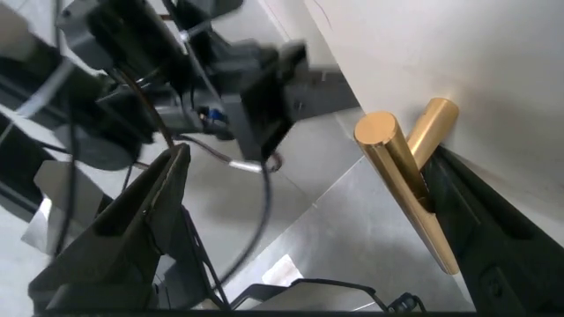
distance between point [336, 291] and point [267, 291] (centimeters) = 17.6
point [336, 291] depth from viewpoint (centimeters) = 62.9
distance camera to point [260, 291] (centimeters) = 71.2
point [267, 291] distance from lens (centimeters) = 70.8
